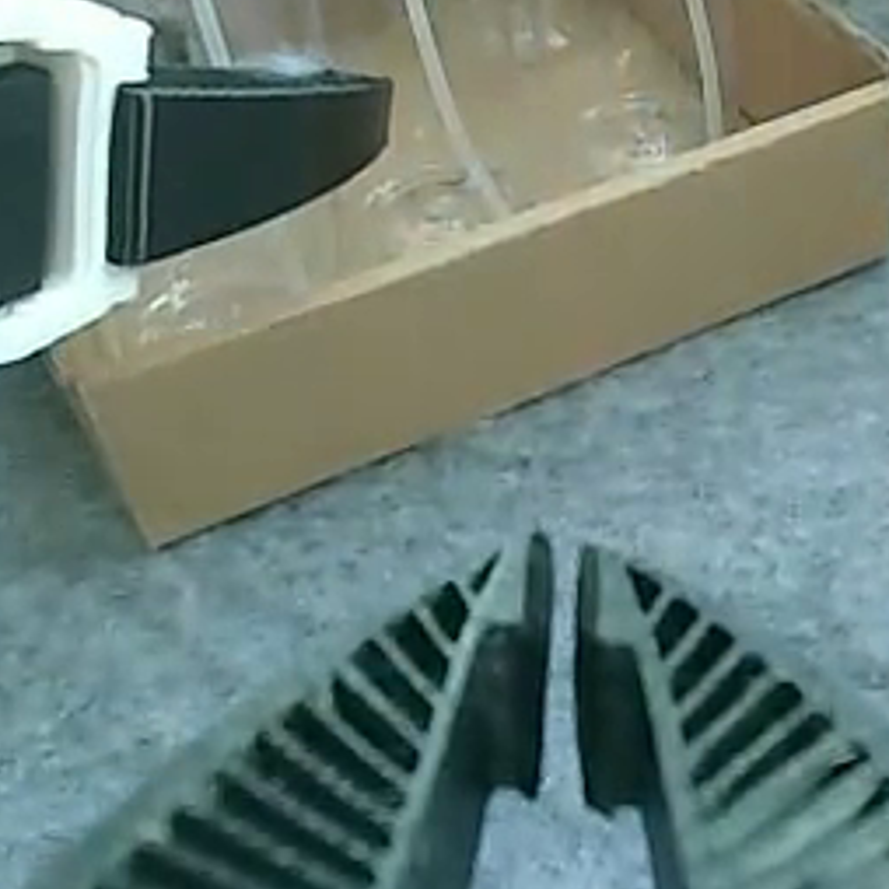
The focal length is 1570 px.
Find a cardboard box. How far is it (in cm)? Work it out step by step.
Location: (428, 344)
Endpoints: (130, 506), (887, 52)
Span in pixels = sqrt((887 - 130)^2 + (506 - 52)^2) = 883 px
True span ≈ 15.6 cm
Depth = focal length * true span / span in pixels = 1570 * 15.6 / 883 = 27.7 cm
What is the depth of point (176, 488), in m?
0.261
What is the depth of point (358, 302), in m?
0.255
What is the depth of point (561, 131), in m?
0.342
